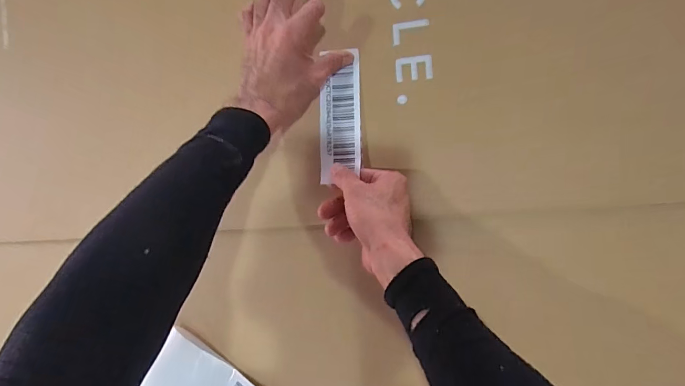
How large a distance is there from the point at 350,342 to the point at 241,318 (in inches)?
5.20

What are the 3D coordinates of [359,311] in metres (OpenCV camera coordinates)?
(0.020, 0.136, 0.432)

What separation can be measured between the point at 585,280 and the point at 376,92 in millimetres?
301

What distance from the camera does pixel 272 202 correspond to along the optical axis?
444mm

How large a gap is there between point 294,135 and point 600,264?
36.1 cm

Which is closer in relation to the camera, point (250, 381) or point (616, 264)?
point (616, 264)

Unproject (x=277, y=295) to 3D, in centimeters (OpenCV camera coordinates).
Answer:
(-7.7, 12.2, 44.6)

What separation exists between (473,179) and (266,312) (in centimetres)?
28.4

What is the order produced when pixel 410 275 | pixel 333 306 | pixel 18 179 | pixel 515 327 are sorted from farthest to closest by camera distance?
pixel 18 179 > pixel 333 306 > pixel 515 327 > pixel 410 275

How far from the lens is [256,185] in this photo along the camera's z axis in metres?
0.444

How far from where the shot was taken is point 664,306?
0.390 metres

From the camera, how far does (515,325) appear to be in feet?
1.275

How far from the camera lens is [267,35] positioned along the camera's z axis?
0.361 metres

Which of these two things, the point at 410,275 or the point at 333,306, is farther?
the point at 333,306

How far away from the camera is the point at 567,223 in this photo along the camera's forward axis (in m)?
0.415

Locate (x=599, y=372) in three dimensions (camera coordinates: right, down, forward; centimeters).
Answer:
(26.4, 18.4, 38.6)

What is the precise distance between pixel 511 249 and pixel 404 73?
0.725ft

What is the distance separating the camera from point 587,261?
40.1 centimetres

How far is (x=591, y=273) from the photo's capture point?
400 millimetres

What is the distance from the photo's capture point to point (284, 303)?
446mm

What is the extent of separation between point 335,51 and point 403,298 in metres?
0.265

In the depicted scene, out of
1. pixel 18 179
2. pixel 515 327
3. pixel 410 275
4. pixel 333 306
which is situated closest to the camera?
pixel 410 275
